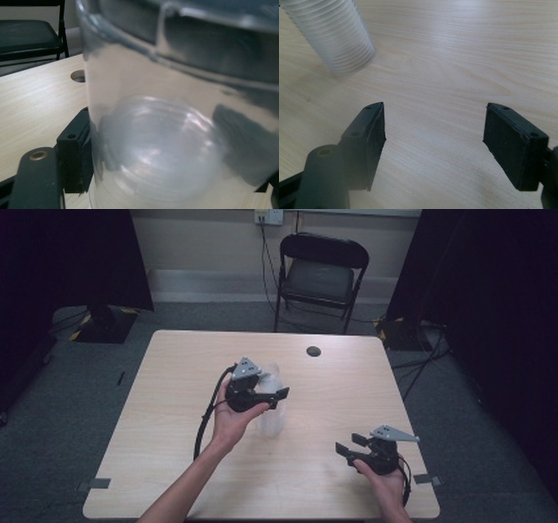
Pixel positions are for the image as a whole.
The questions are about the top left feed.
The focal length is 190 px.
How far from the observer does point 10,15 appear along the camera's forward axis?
1.216 metres

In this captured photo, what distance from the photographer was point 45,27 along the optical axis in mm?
1132

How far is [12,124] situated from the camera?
11.35 inches

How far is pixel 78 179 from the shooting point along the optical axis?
0.071 meters

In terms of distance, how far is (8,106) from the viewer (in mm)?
314

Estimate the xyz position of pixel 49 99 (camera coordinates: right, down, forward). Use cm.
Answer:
(-16.3, -0.9, 34.1)

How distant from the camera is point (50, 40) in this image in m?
1.021

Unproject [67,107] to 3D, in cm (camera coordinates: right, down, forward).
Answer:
(-12.6, 0.5, 33.3)

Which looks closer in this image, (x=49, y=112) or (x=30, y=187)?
(x=30, y=187)

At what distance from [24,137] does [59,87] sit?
0.126 meters

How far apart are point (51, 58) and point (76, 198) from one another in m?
1.312

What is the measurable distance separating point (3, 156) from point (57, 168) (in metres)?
0.248

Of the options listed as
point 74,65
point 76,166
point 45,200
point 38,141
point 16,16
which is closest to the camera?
point 45,200

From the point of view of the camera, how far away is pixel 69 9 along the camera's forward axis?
1.607 m

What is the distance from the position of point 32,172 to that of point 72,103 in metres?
0.300

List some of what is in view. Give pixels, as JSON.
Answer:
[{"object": "clear cup", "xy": [200, 87]}]

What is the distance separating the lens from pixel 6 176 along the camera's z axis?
230 mm

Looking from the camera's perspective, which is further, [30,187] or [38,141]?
[38,141]
